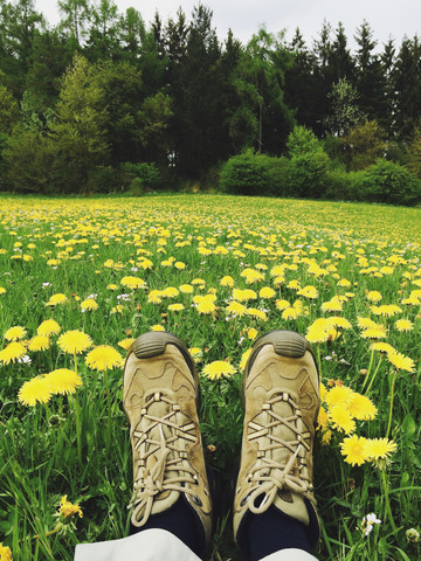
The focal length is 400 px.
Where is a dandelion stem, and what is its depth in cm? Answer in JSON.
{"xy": [77, 418], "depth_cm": 48.8}
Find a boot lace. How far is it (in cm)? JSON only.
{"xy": [160, 458], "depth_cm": 50.5}
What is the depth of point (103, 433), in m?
0.535
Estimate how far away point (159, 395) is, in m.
0.564
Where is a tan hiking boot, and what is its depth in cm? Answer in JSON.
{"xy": [165, 428], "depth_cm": 54.3}
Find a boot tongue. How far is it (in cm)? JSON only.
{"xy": [160, 461], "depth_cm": 50.1}
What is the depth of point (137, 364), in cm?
58.1
